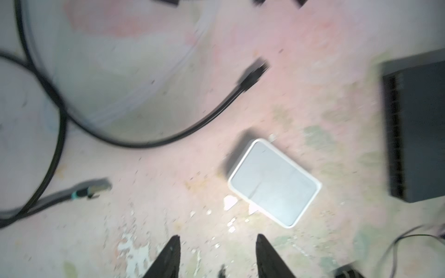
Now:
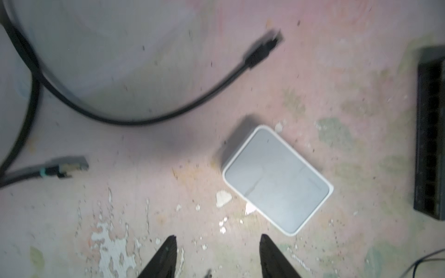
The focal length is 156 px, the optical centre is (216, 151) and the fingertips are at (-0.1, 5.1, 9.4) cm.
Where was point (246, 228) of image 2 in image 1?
[251, 225]
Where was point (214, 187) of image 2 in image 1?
[222, 193]
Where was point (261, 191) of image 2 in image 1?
[261, 193]
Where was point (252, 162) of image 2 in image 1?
[253, 169]
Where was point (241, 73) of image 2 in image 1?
[237, 96]
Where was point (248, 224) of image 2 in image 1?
[253, 222]
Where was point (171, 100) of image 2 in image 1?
[179, 123]
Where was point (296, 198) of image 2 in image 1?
[291, 196]
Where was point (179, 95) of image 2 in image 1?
[185, 118]
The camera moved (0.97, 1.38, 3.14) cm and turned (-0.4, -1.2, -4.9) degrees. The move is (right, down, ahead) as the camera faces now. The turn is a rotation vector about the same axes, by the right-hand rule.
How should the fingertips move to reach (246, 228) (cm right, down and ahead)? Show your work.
Match in image 1: (251, 225)
Lens distortion: small
Without the rotation = (251, 225) rotated by (0.4, 1.2, 4.9) degrees = (248, 227)
Parallax in x = 248 - 246 = 2 px, too small to triangulate
Depth ≈ 19.1 cm
Right of the camera ≈ 3.7 cm
Down from the camera ≈ 8.8 cm
From the fingertips = (right, down, depth) - fingertips = (3.7, 8.8, 19.1) - (-0.1, 5.1, 9.4) = (3.8, 3.7, 9.7) cm
Between the fingers? no
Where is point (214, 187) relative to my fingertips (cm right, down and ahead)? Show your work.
Match in image 1: (222, 193)
Lens distortion: small
Without the rotation = (222, 193) rotated by (0.4, 1.2, 4.9) degrees = (222, 192)
Parallax in x = 222 - 214 = 8 px, too small to triangulate
Depth ≈ 18.6 cm
Right of the camera ≈ -0.2 cm
Down from the camera ≈ 4.0 cm
From the fingertips = (right, down, depth) - fingertips = (-0.2, 4.0, 18.6) - (-0.1, 5.1, 9.4) = (-0.1, -1.1, 9.2) cm
Between the fingers? no
